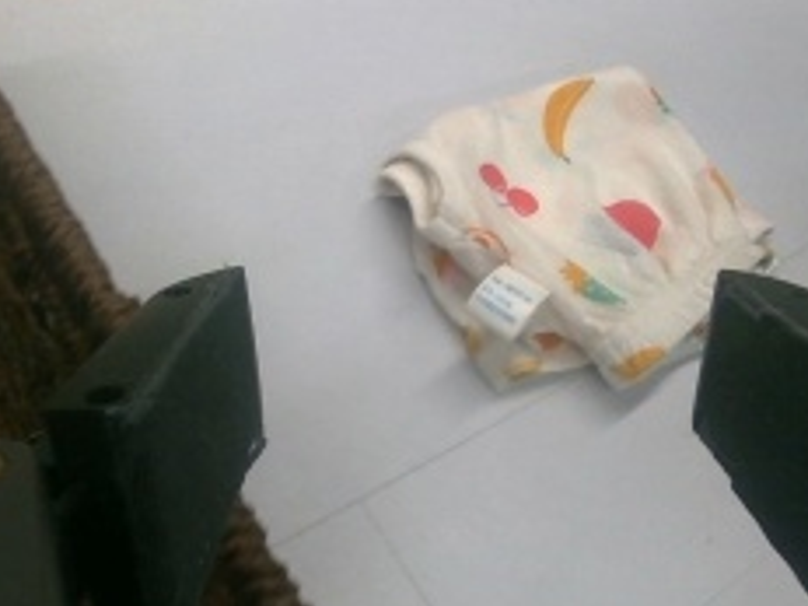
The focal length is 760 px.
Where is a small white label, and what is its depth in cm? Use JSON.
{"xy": [505, 299], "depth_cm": 26.1}
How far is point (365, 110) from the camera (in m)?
0.348
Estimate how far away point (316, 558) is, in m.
0.240
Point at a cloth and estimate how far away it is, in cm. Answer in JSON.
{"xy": [564, 187], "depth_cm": 33.5}
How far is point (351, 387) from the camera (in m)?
0.273
